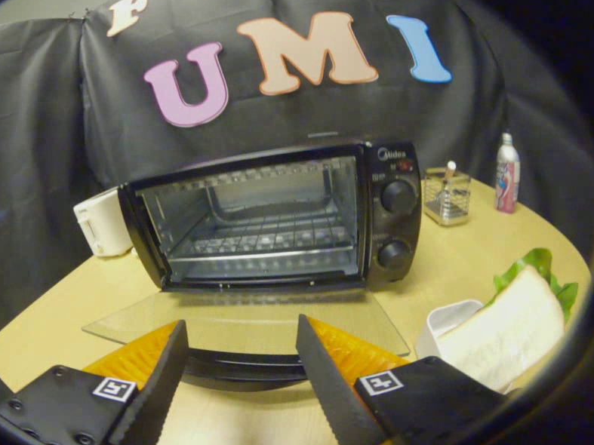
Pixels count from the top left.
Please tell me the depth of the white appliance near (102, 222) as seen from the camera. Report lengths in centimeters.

About 43 centimeters

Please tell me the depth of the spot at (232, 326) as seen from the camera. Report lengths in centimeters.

About 27 centimeters

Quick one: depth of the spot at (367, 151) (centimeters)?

About 21 centimeters

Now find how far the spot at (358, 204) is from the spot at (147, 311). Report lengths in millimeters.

About 336 millimeters

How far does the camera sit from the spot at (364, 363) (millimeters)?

About 90 millimeters

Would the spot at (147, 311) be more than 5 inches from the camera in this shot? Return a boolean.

True

